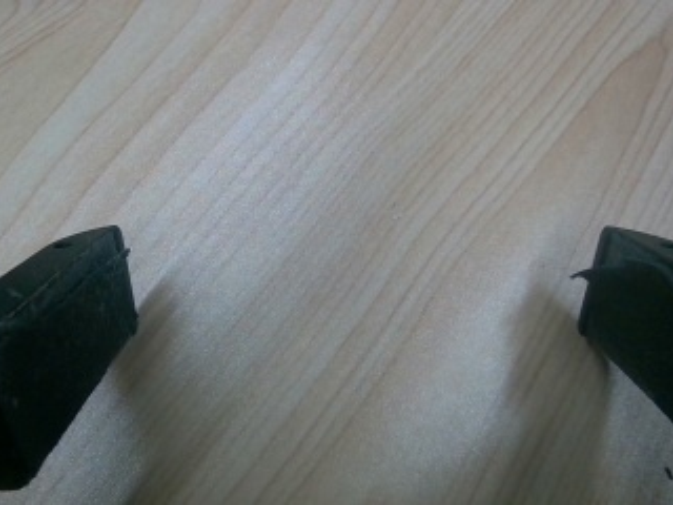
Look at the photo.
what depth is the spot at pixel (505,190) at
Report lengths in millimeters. I'd say 109 millimeters.
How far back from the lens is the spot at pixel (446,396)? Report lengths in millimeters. 90 millimeters, roughly.
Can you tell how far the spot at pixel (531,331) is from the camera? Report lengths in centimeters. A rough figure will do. It's roughly 10 centimeters from the lens.
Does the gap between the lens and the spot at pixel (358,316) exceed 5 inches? no
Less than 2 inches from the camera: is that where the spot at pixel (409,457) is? no
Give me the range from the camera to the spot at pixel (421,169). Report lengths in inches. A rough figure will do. 4 inches.
